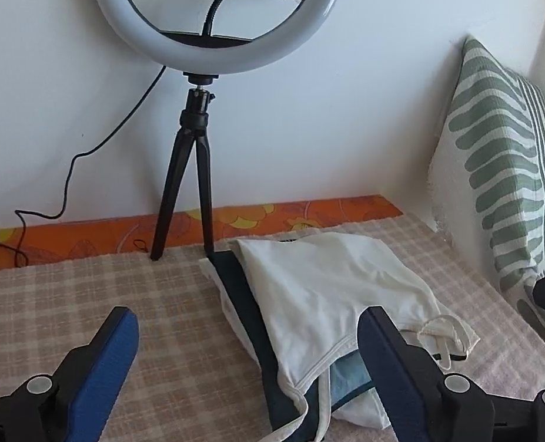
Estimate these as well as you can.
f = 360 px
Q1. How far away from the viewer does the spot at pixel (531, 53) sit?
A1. about 813 millimetres

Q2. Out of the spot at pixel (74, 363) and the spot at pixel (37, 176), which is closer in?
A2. the spot at pixel (74, 363)

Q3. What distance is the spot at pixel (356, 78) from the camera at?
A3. about 548 millimetres

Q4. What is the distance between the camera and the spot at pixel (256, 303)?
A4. about 333 millimetres

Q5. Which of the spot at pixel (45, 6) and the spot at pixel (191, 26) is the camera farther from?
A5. the spot at pixel (191, 26)

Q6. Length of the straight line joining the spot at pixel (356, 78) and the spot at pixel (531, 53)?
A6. about 771 millimetres

